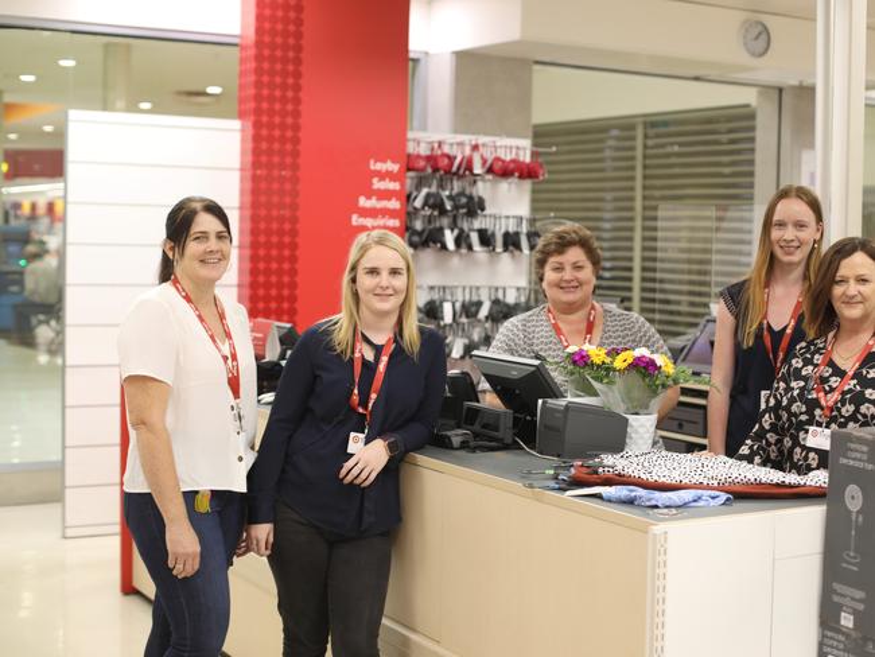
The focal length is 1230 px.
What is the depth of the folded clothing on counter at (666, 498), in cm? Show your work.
Endpoints: (599, 494), (732, 501)
Physical span ≈ 33.4 cm
Apparent span = √((732 - 599)² + (501 - 494)²) = 133 px
Depth = focal length · physical span / apparent span = 1230 · 33.4 / 133 = 308.9 cm
